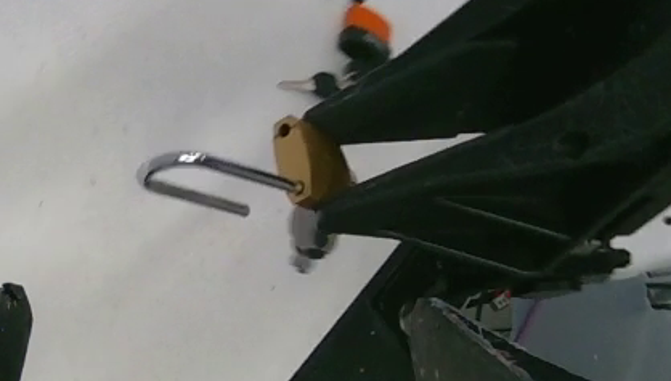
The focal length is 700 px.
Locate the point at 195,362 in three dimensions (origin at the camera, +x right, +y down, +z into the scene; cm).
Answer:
(-9.1, 11.2, 44.0)

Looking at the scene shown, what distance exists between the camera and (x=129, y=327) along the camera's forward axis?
41.5 centimetres

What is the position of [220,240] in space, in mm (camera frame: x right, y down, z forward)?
(-80, 35, 474)

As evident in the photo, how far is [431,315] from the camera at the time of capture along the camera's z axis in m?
0.137

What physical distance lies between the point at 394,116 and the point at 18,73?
0.881 ft

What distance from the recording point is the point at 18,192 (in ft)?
1.268

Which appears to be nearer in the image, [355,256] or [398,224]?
[398,224]

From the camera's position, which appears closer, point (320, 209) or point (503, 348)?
point (503, 348)

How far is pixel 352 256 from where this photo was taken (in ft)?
1.813

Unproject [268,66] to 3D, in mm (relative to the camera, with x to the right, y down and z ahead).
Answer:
(-52, -94, 537)

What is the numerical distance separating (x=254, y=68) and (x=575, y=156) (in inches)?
14.36

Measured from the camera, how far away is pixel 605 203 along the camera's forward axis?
211 mm

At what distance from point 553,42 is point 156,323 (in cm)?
29.8

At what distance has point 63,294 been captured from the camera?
0.391 metres

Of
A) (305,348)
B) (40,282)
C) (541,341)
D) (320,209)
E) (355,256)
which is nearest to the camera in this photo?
(320,209)

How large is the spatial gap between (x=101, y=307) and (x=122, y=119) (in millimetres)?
123

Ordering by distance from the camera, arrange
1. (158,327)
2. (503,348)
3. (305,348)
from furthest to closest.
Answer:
(305,348), (158,327), (503,348)

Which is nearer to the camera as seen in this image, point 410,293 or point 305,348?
point 305,348

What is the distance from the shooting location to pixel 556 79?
240 mm

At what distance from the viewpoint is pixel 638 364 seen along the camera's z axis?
0.812 m

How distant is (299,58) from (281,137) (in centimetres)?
34.5

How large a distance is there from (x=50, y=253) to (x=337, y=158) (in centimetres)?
23.5

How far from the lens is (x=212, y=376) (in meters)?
0.446
